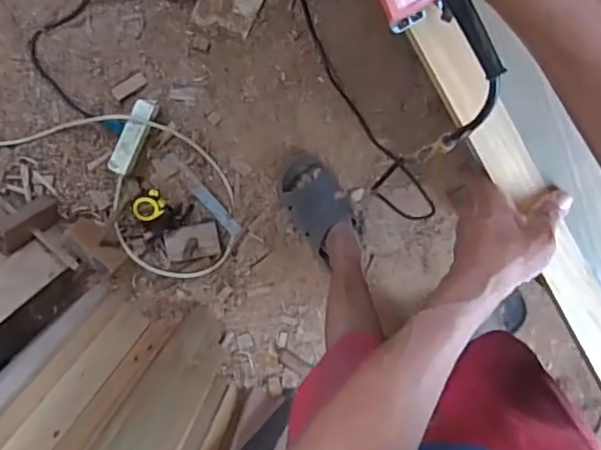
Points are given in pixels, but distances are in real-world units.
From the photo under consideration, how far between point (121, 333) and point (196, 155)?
1.354ft

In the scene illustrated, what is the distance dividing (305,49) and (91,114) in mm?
465

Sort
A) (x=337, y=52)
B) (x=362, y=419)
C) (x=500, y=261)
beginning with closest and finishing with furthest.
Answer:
1. (x=362, y=419)
2. (x=500, y=261)
3. (x=337, y=52)

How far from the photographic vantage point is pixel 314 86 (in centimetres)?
113.8

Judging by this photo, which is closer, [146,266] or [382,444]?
[382,444]

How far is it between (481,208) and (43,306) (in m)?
1.17

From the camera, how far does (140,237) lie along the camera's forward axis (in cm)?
122.6

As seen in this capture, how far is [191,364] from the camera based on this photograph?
3.894 feet

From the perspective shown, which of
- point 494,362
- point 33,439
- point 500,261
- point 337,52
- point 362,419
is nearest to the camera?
point 362,419

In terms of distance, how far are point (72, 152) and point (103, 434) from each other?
1.793ft

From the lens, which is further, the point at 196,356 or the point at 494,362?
the point at 196,356

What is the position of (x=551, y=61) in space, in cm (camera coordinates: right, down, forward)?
(13.6, -9.1, 31.1)

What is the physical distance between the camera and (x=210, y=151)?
1179mm

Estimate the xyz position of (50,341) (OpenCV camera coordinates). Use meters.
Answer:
(-0.494, 0.221, 1.138)

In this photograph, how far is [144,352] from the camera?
1246 mm

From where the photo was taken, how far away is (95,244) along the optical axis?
1.19 m

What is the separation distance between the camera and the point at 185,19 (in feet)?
3.59

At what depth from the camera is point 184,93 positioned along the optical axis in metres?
1.14

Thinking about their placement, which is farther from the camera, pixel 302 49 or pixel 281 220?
pixel 281 220

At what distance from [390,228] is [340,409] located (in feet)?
2.77

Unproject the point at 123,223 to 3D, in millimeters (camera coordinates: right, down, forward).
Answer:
(-380, -9, 1202)

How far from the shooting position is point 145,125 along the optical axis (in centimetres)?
111.6

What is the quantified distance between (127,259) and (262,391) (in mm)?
423
